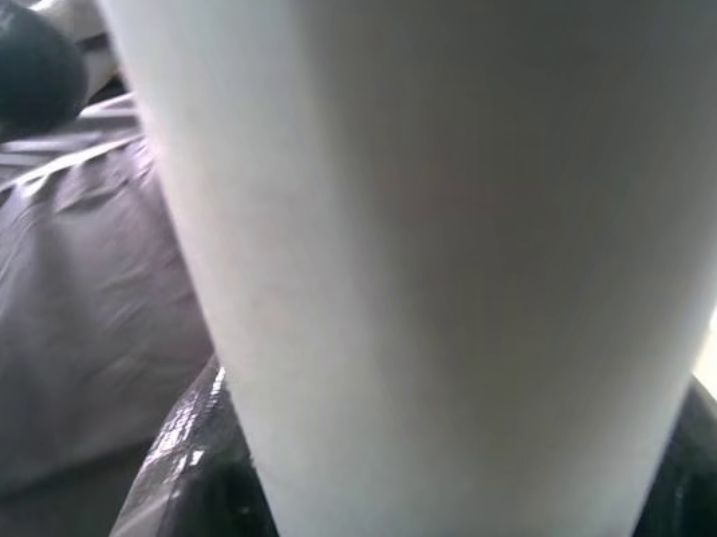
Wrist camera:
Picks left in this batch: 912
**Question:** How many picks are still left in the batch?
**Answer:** There are 912 picks left in the batch.

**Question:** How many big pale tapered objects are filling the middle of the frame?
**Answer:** There is one big pale tapered object.

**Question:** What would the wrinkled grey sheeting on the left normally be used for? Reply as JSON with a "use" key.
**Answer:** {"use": "covering or protecting things"}

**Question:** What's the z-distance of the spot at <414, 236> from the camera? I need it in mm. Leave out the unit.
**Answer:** 48

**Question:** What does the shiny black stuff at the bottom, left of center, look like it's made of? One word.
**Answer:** Plastic

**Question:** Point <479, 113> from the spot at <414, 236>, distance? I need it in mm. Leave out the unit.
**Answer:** 12

